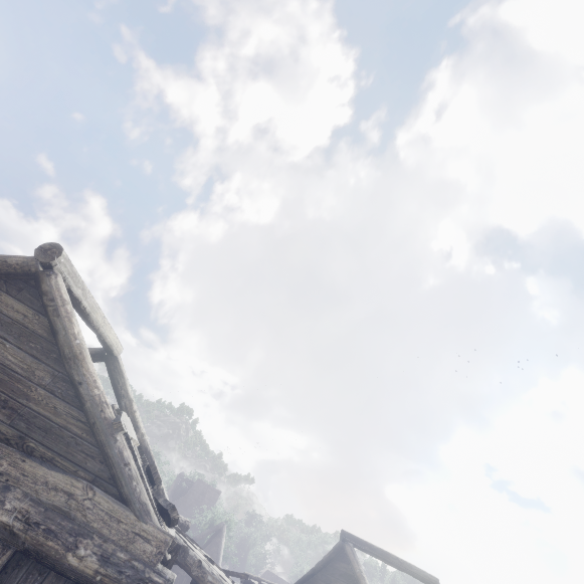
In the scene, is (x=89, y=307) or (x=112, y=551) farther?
(x=89, y=307)

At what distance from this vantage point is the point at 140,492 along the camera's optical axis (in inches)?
196

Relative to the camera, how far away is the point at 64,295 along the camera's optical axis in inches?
231

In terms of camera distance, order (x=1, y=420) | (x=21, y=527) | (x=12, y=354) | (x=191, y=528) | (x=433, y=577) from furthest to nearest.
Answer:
(x=191, y=528) → (x=433, y=577) → (x=12, y=354) → (x=1, y=420) → (x=21, y=527)

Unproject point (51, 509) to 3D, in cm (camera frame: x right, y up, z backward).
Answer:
(-323, -293, -448)

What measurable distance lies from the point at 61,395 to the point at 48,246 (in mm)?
2693

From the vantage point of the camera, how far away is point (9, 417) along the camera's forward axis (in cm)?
495

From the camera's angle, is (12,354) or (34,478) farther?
(12,354)

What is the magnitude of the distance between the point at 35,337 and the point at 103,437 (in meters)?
2.08

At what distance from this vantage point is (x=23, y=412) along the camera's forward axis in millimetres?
5022

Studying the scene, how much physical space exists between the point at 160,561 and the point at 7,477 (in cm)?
237

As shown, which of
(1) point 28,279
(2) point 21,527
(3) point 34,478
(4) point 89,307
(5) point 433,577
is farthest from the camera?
(5) point 433,577

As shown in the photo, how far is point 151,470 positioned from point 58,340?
325cm

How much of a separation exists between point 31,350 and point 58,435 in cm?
149

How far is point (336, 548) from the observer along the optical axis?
47.9 feet

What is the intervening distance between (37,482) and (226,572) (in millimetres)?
9567

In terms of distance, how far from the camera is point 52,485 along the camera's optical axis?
4.63m

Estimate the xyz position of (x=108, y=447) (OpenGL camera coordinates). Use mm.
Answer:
(-2806, -2384, -5044)

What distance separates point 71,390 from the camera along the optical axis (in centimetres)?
533

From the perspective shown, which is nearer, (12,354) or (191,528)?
(12,354)

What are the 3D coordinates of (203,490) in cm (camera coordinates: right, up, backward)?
(-1293, -2914, -4814)

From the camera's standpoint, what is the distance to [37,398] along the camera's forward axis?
5154 mm

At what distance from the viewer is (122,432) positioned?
5.24 m
